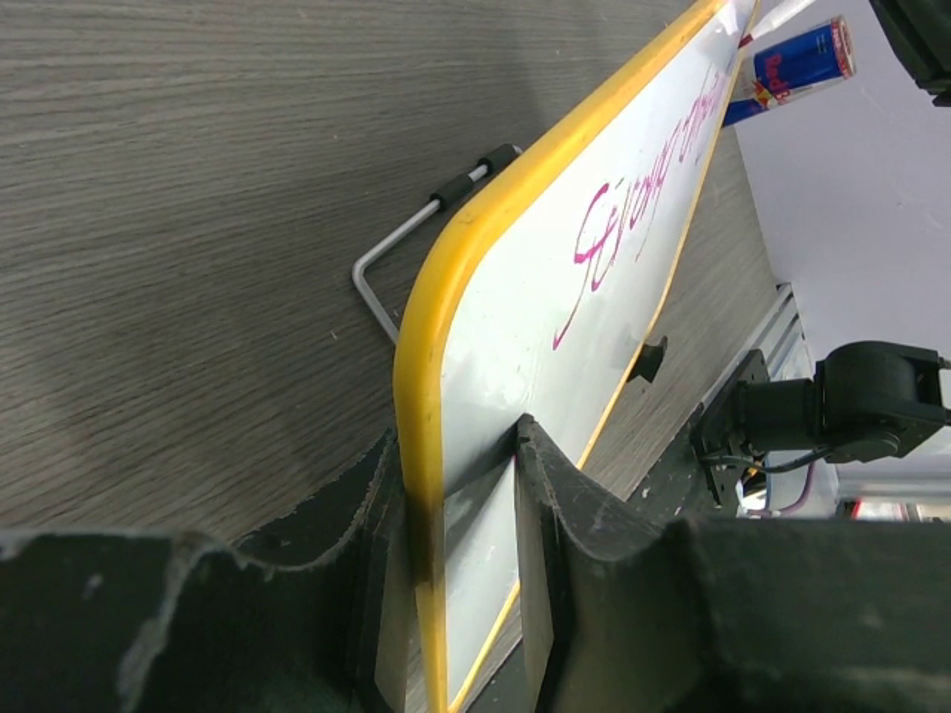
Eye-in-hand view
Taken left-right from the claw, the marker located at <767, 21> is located 14 centimeters to the right.
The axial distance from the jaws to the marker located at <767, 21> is 21 centimeters.
